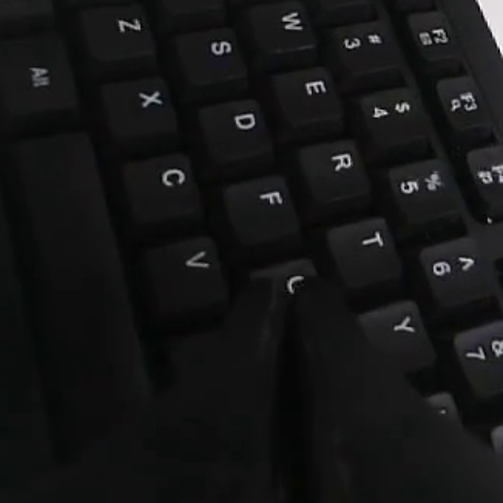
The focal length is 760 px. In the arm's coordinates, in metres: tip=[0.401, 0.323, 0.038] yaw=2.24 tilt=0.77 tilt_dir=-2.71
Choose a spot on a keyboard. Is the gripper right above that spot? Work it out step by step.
Keyboard: pixel (96, 209)
Spot straight below the gripper: (248, 389)
Offset right in the image ≈ -0.032 m
Offset up in the image ≈ 0.034 m
Image right, in the arm's axes = (cos(yaw), sin(yaw)) = (cos(2.24), sin(2.24)) = (-0.620, 0.784)
Image up, in the arm's axes = (-sin(yaw), cos(yaw)) = (-0.784, -0.620)
Move = offset right × image right + offset up × image up = -0.032 × (-0.620, 0.784) + 0.034 × (-0.784, -0.620) = (-0.007, -0.046) m
Target = tip + move = (0.401, 0.323) + (-0.007, -0.046) = (0.394, 0.277) m
Distance to move = √((-0.007)² + (-0.046)²) = 0.047 m
Lined up (within 0.02 m)? 0.047 ≥ 0.02, so no
